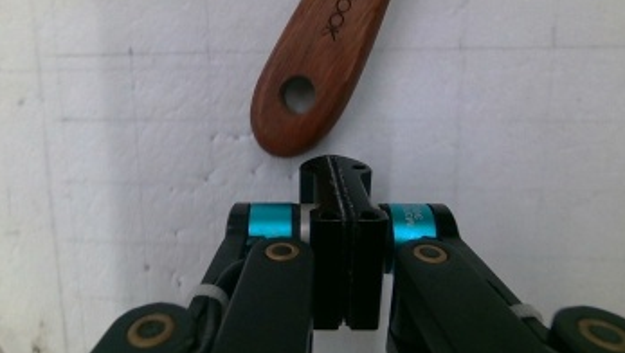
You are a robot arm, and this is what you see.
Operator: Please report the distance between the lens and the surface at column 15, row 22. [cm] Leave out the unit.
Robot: 11.3
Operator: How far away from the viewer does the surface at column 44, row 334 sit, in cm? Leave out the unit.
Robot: 13.0
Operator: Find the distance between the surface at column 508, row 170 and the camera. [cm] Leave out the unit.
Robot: 11.3
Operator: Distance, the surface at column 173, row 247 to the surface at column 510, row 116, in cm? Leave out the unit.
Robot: 10.7
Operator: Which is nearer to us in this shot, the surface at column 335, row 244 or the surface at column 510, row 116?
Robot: surface at column 335, row 244
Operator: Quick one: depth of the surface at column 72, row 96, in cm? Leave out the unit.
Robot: 11.6
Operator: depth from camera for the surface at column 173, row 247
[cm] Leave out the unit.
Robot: 12.2
